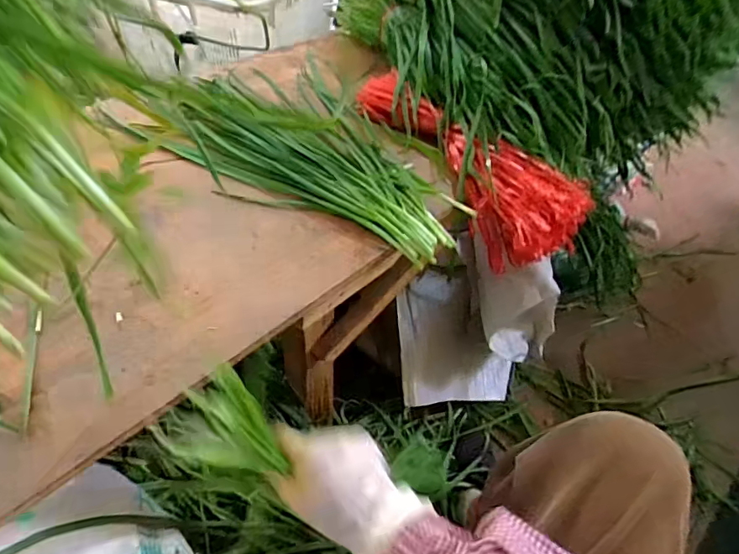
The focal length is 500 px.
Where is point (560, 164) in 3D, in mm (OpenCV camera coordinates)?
(223, -131, 588)

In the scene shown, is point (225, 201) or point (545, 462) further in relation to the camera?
point (225, 201)

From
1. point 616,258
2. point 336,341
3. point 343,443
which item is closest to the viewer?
point 343,443

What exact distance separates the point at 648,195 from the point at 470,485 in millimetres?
857

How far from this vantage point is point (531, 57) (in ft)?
2.036

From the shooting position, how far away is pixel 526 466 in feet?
1.456

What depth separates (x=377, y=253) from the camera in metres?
0.519

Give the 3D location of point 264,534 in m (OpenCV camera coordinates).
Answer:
(-0.120, 0.294, 0.575)

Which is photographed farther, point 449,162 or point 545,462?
point 449,162

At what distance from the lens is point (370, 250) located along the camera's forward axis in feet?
1.712

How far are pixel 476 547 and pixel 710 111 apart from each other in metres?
0.739

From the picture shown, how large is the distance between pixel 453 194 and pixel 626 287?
56.0 centimetres

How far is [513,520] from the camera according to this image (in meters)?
0.349

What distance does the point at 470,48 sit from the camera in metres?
0.644

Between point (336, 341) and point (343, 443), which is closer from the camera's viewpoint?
point (343, 443)

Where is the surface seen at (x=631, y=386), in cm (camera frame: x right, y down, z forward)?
(50.1, 21.0, 96.3)

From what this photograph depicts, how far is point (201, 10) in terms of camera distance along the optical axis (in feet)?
3.757

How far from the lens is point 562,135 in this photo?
0.587 metres

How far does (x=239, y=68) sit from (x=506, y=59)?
379 mm

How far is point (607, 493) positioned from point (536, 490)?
0.193ft

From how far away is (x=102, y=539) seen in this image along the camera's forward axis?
41.1cm

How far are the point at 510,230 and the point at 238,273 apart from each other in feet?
0.966

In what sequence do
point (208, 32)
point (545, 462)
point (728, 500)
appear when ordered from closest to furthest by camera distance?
point (545, 462) → point (728, 500) → point (208, 32)
